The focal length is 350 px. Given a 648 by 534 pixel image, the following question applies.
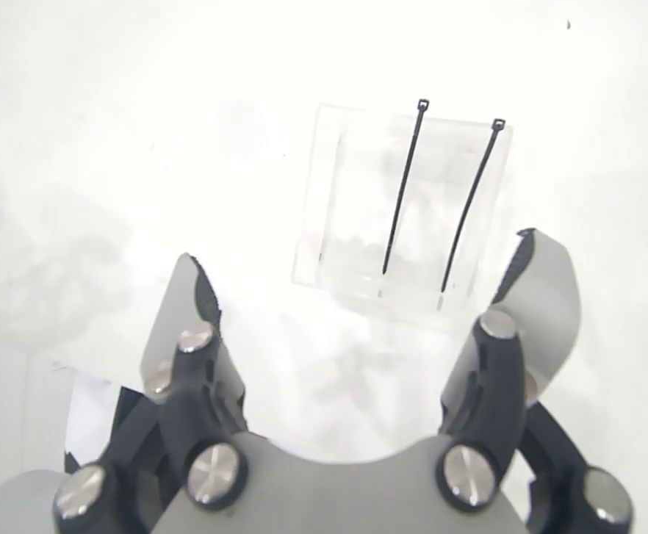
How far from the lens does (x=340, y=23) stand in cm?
18.6

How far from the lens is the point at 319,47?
0.628 feet

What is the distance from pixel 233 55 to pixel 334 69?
0.068m

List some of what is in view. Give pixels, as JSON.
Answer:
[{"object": "clear block", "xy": [325, 222]}]

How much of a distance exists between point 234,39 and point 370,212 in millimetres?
140

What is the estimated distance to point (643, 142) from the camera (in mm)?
152

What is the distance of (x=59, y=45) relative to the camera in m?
0.239

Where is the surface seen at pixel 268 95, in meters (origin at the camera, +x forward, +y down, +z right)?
(0.205, -0.109, -0.032)

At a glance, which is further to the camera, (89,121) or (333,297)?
(89,121)

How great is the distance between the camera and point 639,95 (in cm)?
14.9

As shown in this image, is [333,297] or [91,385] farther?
[91,385]

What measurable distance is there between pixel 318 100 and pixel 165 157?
113 millimetres

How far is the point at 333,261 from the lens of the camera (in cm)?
20.9

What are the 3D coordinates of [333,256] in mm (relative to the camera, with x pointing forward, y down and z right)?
(208, -8, 9)

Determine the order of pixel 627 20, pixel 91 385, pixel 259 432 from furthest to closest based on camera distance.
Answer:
pixel 91 385
pixel 259 432
pixel 627 20

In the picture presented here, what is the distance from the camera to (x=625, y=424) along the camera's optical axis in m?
0.176

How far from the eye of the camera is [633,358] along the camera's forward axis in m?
0.169

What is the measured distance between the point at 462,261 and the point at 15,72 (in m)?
0.343
